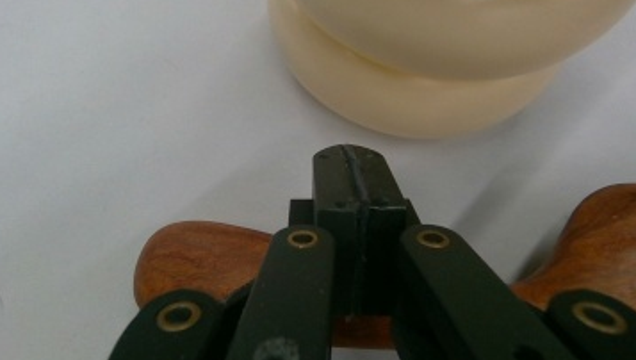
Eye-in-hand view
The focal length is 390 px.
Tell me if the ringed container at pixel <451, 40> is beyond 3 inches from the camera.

yes

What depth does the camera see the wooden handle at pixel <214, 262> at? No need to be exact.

Approximately 9 centimetres.

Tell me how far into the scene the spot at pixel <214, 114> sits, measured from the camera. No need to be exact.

I'd estimate 14 centimetres.

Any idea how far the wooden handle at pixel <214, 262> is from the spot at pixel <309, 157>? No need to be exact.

Just about 6 centimetres.

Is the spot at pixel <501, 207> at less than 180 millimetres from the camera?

yes

